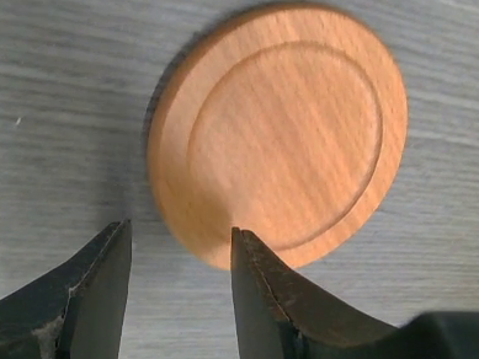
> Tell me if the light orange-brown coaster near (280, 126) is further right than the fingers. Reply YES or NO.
YES.
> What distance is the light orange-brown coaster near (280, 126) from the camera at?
14.8 cm.
